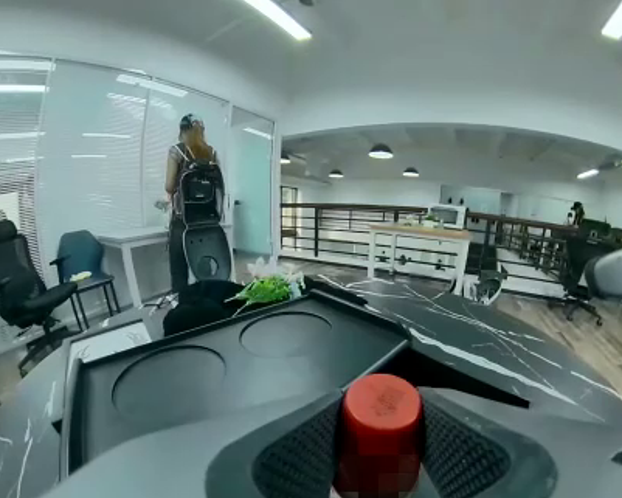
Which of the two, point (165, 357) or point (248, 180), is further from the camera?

point (248, 180)

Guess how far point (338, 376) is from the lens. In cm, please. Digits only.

14.8

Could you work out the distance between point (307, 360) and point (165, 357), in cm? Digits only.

11.5

